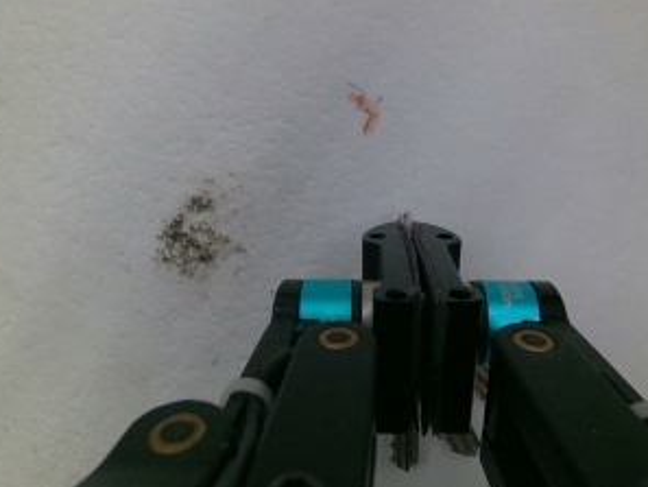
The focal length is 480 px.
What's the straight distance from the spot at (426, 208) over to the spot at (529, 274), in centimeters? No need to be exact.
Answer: ~3 cm
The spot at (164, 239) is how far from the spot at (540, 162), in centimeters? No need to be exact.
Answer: ~10 cm
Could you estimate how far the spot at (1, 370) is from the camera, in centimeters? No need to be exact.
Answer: ~14 cm
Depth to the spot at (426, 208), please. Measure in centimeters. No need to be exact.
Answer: ~12 cm
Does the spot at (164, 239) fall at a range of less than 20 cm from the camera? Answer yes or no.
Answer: Yes
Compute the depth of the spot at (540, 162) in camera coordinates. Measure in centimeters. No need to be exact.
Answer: ~11 cm
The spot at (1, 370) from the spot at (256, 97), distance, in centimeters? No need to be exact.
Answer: ~10 cm
